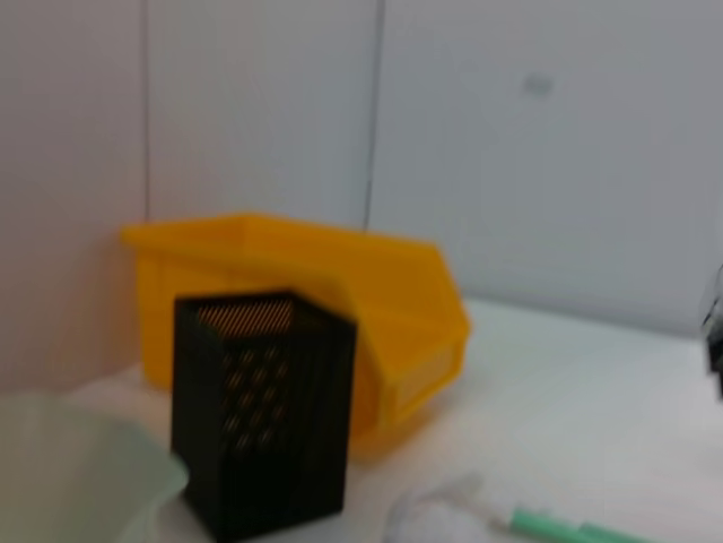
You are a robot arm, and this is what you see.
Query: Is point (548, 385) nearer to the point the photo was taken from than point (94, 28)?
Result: No
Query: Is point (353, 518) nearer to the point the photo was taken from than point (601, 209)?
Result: Yes
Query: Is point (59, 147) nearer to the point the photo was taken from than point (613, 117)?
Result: Yes
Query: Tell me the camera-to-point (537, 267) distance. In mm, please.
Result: 825 mm
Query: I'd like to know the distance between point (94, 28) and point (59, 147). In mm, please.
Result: 85 mm
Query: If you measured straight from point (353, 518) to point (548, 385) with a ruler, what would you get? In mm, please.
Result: 274 mm
